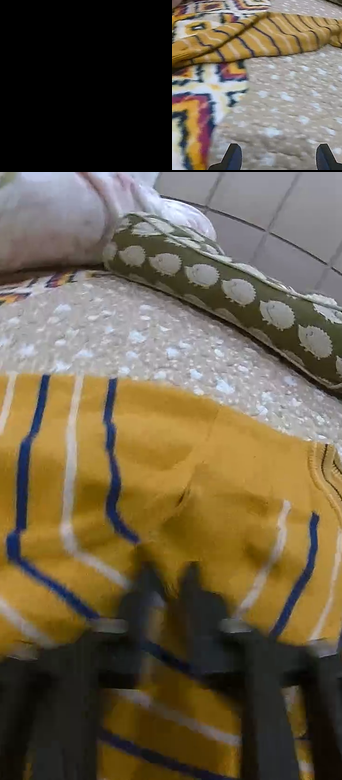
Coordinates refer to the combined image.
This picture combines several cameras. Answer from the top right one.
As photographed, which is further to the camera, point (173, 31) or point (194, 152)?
point (173, 31)

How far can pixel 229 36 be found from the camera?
0.274m

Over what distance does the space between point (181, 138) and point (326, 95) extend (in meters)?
0.181

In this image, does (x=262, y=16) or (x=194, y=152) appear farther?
(x=262, y=16)

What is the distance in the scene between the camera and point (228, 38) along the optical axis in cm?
27.6

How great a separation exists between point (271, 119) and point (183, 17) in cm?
26.9

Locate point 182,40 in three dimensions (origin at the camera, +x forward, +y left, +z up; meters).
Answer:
(0.241, 0.107, 0.063)

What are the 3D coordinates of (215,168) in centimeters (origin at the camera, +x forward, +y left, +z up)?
(8.9, 2.3, -4.4)

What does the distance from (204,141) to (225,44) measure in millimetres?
163

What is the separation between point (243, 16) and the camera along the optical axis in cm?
37.2

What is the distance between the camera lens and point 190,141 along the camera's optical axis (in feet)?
0.489

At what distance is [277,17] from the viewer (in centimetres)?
36.1

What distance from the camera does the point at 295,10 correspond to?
45.7 centimetres

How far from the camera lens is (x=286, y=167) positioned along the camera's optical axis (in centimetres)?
14.0

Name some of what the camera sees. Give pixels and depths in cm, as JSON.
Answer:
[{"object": "beige quilt", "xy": [293, 103], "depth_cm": 20.1}]

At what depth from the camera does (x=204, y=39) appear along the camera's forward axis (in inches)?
10.16

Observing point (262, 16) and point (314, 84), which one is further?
point (262, 16)

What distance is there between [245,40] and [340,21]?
0.318 meters
